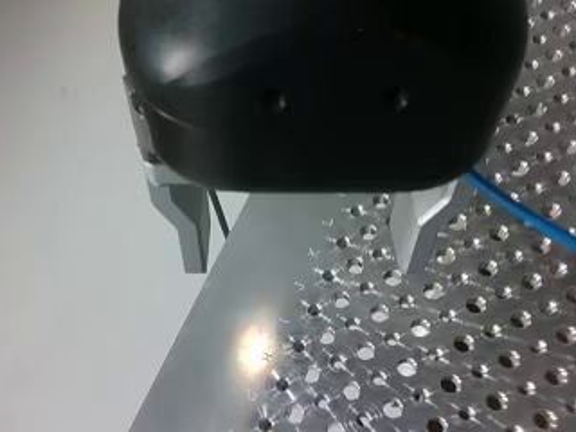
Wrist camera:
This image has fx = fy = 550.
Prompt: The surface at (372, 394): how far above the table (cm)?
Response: approx. 0.0 cm

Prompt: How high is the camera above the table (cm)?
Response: approx. 26.7 cm

